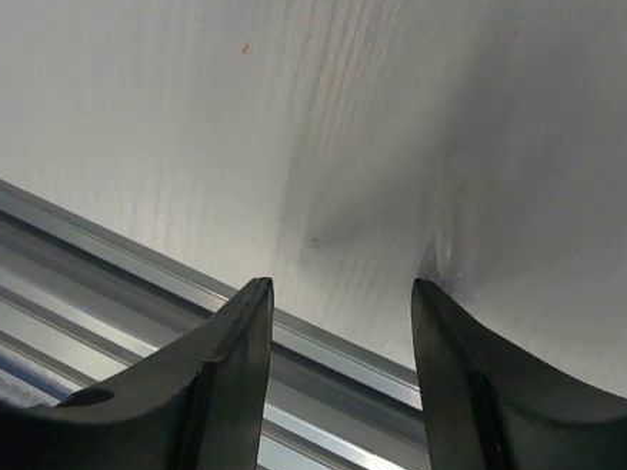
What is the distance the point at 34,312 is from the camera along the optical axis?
23.3 cm

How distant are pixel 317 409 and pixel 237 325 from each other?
9.5cm

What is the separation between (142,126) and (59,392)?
0.501 feet

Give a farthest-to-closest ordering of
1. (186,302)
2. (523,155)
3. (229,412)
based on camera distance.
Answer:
(186,302)
(523,155)
(229,412)

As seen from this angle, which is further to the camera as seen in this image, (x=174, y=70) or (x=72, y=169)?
(x=72, y=169)

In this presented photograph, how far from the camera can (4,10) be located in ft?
0.514

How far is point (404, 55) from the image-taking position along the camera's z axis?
0.119 metres

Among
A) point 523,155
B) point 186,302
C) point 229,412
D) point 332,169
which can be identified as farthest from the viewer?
point 186,302

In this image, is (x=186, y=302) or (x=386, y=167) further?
(x=186, y=302)

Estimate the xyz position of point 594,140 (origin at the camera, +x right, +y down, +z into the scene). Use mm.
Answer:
(59, -20, 112)

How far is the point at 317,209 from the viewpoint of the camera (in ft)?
0.491

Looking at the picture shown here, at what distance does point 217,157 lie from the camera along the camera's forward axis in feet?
0.505

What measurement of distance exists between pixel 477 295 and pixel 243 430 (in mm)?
69

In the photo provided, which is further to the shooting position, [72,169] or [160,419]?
[72,169]

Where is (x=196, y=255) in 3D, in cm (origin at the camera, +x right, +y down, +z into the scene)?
(-3.6, 0.6, 17.7)

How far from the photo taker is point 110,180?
6.89 inches

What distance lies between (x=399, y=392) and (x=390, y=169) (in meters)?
0.077

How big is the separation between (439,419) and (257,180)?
0.078 m

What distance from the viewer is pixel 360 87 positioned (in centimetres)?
12.7

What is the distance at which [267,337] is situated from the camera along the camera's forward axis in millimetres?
139

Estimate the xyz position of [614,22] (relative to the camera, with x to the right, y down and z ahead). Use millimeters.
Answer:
(57, -40, 100)

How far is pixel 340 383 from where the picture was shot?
18.5 centimetres

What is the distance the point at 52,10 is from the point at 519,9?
0.119m
